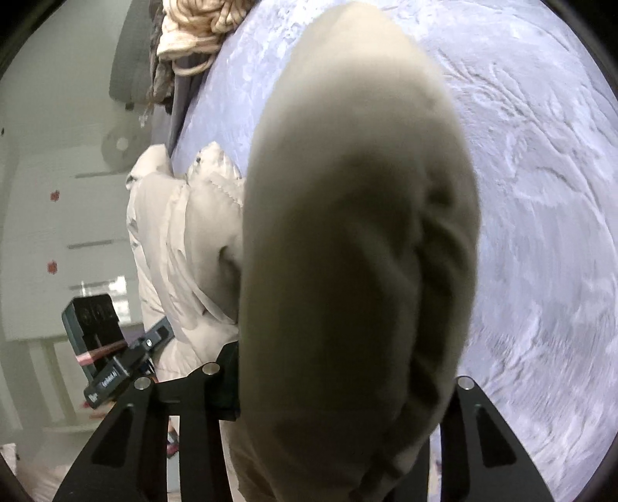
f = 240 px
measured depth of the surface at (x=360, y=296): 6.0 cm
the surface at (x=495, y=301) to the surface at (x=139, y=102) dist: 213.0 cm
the surface at (x=121, y=246) behind the surface at (x=495, y=301) (depth): 163.1 cm
the surface at (x=468, y=129) camera range: 8.2 cm
camera range to the surface at (x=255, y=87): 23.6 cm
camera range to the surface at (x=139, y=102): 117.3 cm
Euclidean the surface at (x=360, y=296)–the surface at (x=124, y=249): 234.7 cm
